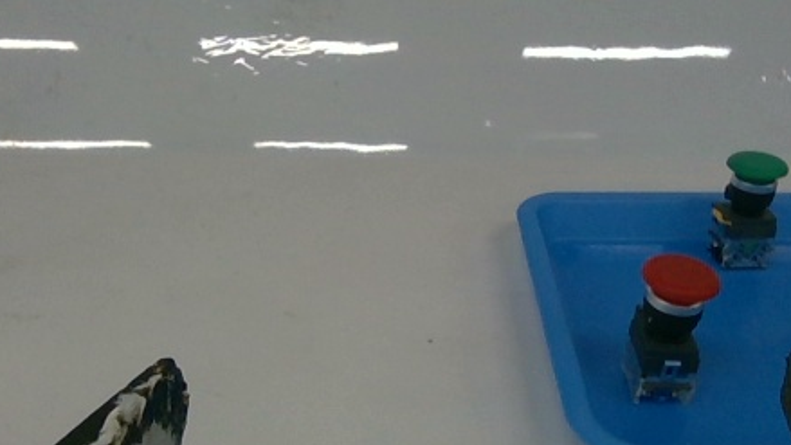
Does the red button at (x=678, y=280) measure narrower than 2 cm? no
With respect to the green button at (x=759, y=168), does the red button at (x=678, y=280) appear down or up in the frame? down
